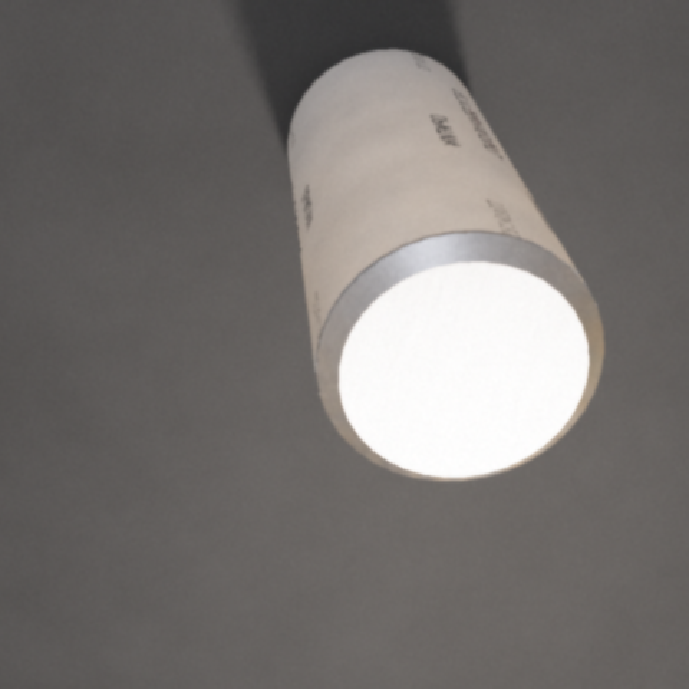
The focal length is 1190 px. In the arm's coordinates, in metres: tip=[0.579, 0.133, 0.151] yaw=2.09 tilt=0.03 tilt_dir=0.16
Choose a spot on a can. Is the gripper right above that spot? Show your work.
Can: pixel (432, 277)
Where the gripper would land: (275, 60)
Error right in the image ≈ 0.023 m
Error up in the image ≈ -0.003 m
Image right, in the arm's axes = (cos(yaw), sin(yaw)) = (cos(2.09), sin(2.09)) = (-0.496, 0.868)
Image up, in the arm's axes = (-sin(yaw), cos(yaw)) = (-0.868, -0.496)
Move = error right · image right + error up · image up = 0.023 · (-0.496, 0.868) + (-0.003) · (-0.868, -0.496) = (-0.009, 0.021) m
New position = tip + move = (0.579, 0.133) + (-0.009, 0.021) = (0.570, 0.154) m
Distance to move = √((-0.009)² + 0.021²) = 0.023 m
Lined up (within 0.02 m)? 0.023 ≥ 0.02, so no
